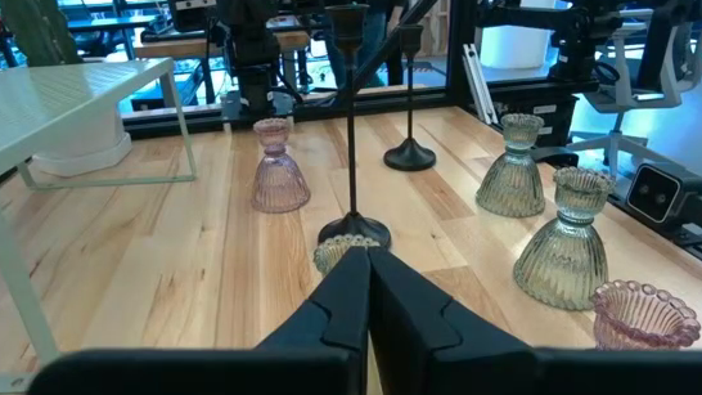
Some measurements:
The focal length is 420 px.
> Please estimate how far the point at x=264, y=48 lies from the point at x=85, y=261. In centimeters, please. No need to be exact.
about 43 centimeters
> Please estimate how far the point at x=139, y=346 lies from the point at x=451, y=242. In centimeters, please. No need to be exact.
about 28 centimeters
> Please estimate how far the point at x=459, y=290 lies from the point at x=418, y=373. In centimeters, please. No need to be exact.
about 29 centimeters
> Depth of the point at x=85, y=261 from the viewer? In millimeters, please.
about 389 millimeters
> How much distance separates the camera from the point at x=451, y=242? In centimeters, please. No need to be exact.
about 40 centimeters
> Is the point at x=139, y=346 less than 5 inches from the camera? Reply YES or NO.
NO
